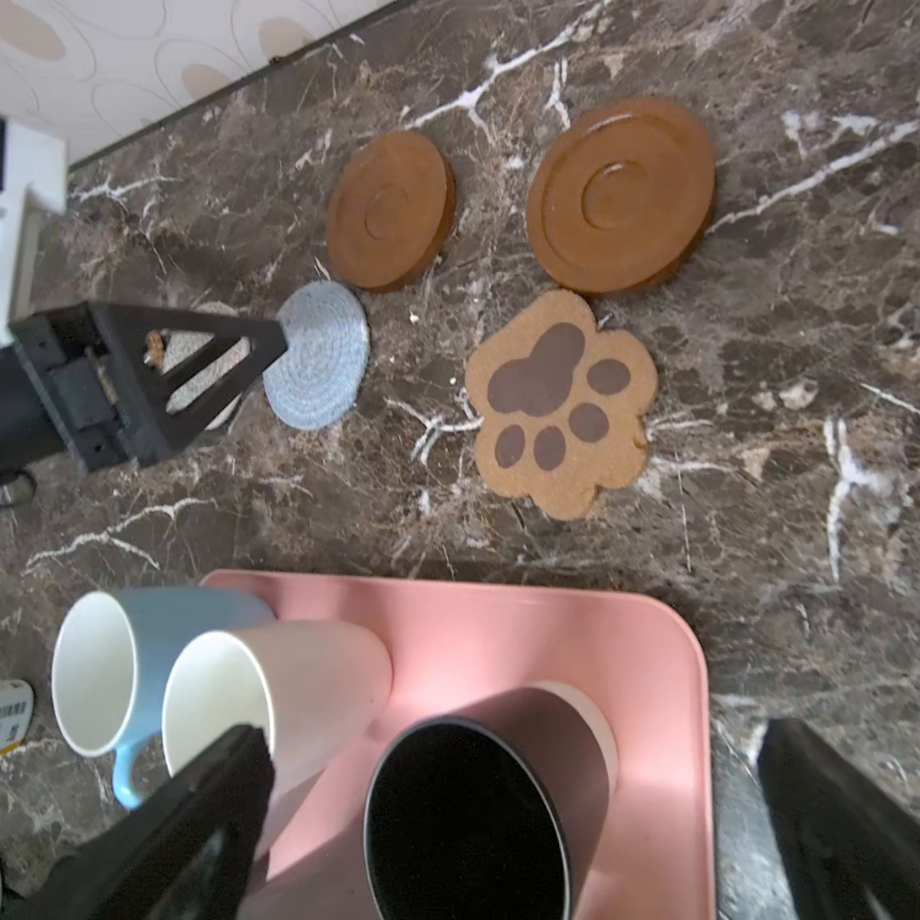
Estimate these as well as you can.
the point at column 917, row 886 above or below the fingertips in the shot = below
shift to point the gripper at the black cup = 1.2 centimeters left and 17.8 centimeters down
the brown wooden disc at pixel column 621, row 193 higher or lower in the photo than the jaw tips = higher
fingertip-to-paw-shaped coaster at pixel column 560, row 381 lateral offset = 2.9 centimeters right
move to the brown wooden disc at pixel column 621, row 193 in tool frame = 6.5 centimeters right, 8.0 centimeters up and 26.9 centimeters forward
